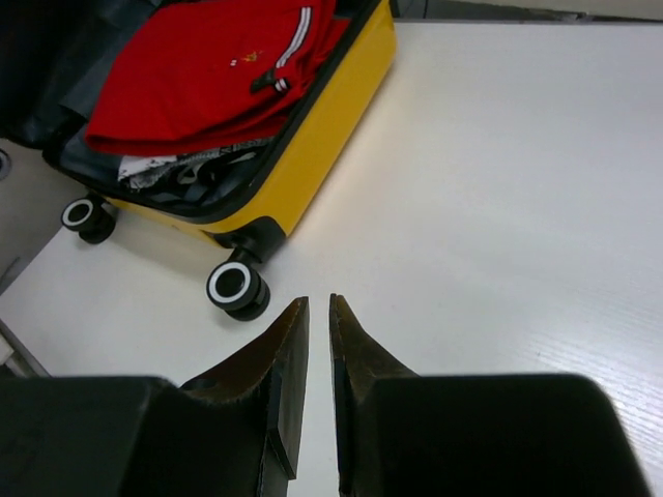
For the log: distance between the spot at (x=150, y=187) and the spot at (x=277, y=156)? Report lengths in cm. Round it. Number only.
20
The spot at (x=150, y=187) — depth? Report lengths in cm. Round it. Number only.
51
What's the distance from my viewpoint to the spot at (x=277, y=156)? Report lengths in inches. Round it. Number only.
16
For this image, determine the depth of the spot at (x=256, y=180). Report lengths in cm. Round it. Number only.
40
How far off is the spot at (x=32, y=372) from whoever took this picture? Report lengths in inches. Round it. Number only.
20
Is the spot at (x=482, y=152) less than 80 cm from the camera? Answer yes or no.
Yes.
